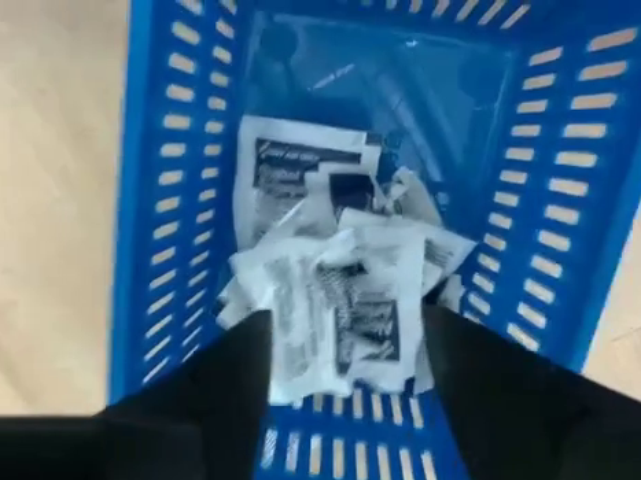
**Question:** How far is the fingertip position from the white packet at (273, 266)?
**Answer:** Looks like 2.5 centimeters.

